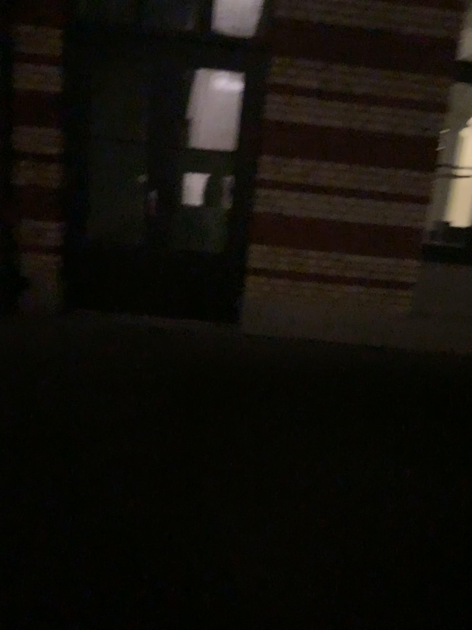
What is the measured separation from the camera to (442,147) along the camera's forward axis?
4551mm

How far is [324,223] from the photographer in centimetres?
468

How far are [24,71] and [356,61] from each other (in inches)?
107

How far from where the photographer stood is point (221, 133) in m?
4.71

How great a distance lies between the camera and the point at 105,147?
4.68m

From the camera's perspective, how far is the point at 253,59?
4480mm

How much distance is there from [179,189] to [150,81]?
943 mm

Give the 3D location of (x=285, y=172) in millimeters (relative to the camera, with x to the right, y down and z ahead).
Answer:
(434, -1177, 4570)

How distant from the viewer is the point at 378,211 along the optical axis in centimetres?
466

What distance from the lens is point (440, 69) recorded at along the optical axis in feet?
14.4

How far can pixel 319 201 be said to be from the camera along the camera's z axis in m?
4.63

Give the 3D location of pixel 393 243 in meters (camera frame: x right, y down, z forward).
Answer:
(1.42, -0.58, 4.73)

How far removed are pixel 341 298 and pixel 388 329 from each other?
0.54m

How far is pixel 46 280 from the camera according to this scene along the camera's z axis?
4742 millimetres

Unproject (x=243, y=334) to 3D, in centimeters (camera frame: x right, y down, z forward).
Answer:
(8, 24, 484)

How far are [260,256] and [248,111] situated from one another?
1.27 metres
